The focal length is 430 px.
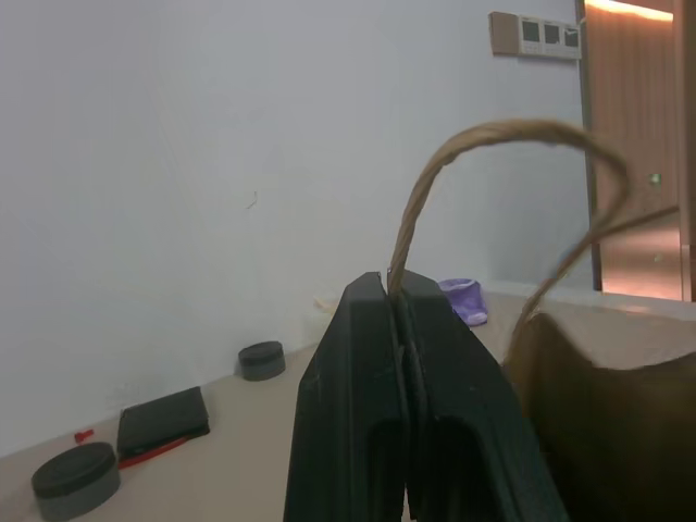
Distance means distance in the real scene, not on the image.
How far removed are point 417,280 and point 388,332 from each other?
19 millimetres

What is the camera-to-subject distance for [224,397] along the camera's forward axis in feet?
1.921

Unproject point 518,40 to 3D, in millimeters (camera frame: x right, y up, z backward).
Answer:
(392, 513, -972)

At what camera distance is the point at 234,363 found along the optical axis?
2.175 feet

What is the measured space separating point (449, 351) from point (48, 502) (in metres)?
0.478

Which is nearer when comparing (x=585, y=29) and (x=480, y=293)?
(x=480, y=293)

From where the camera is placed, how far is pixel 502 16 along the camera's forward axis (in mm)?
944

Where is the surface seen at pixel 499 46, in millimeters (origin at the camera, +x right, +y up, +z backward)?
(339, 484, -942)

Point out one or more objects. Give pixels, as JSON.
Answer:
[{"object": "cord handle", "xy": [422, 187]}]

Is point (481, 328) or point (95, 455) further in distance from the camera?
point (481, 328)

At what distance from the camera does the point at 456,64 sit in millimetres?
888

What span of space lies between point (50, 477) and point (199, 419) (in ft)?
0.502

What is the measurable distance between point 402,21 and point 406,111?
0.571ft

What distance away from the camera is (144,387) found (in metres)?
0.594

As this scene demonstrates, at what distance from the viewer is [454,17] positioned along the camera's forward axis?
2.886 ft

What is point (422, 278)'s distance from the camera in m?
0.085

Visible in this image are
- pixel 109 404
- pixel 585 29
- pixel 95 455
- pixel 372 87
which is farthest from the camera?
pixel 585 29

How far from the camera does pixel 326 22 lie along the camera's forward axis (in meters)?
0.756
